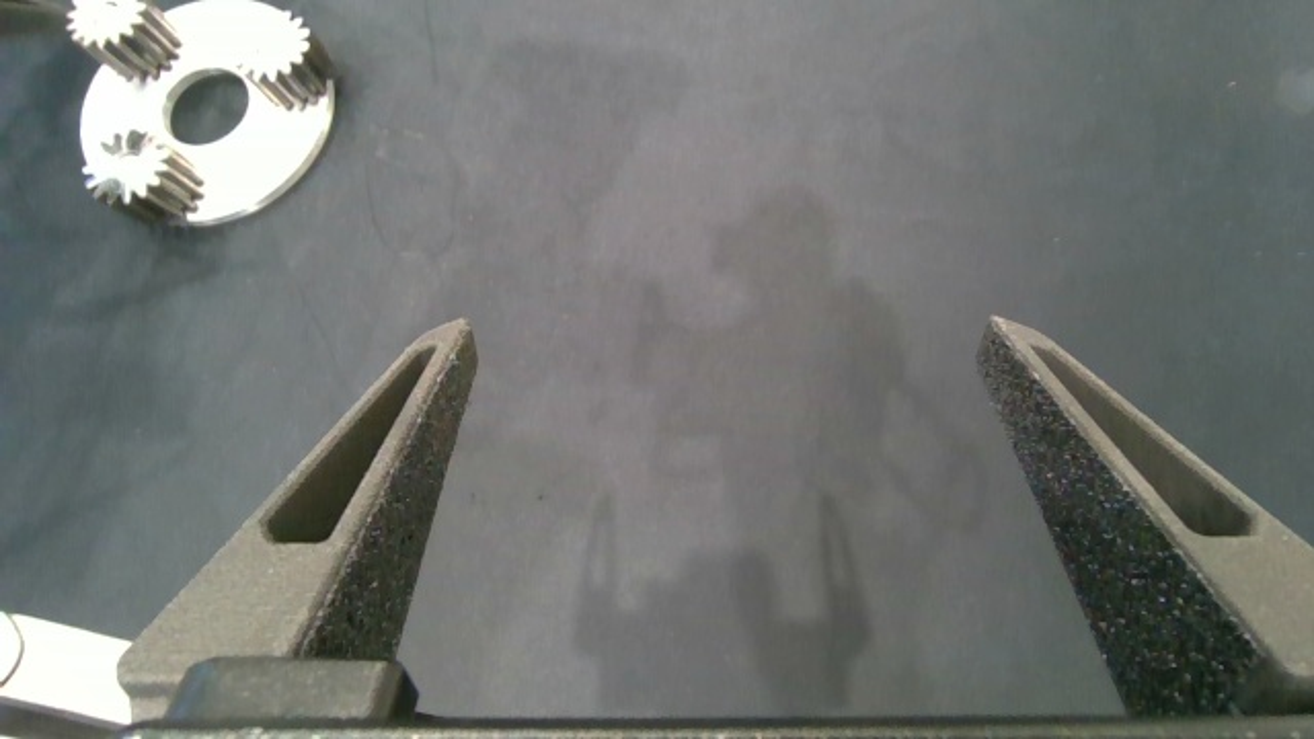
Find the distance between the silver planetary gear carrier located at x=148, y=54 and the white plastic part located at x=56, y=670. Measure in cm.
32.0cm
